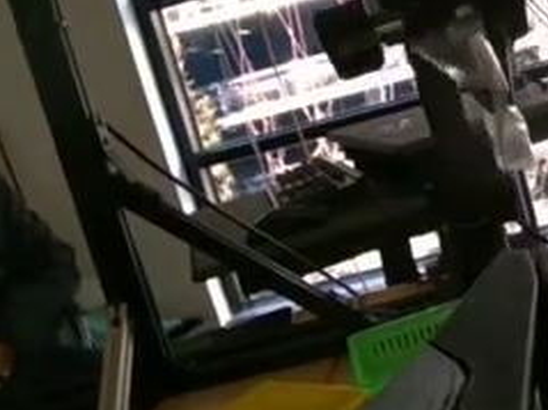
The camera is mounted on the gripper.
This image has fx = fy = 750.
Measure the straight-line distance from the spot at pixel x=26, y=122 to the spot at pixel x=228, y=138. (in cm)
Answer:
Somewhere around 83.0 centimeters.
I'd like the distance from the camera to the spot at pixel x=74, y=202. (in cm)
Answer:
Close to 80.9 centimeters.
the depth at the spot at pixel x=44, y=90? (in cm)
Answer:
Approximately 79.3 centimeters.
